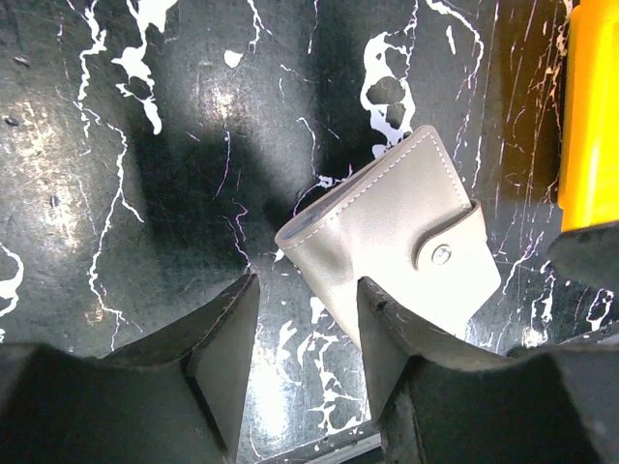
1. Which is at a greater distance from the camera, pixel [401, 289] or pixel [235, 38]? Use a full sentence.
Between pixel [401, 289] and pixel [235, 38], the one lying at greater depth is pixel [401, 289].
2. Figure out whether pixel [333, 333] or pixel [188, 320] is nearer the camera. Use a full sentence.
Of pixel [188, 320] and pixel [333, 333], the camera is closer to pixel [188, 320].
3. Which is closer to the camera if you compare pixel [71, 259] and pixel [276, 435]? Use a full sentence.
Depth-wise, of pixel [71, 259] and pixel [276, 435], the nearer is pixel [71, 259].
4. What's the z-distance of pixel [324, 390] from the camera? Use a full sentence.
The camera is separated from pixel [324, 390] by 19.9 centimetres.
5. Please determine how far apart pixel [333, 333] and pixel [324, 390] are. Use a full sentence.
The real-world distance between pixel [333, 333] and pixel [324, 390] is approximately 3.6 centimetres.
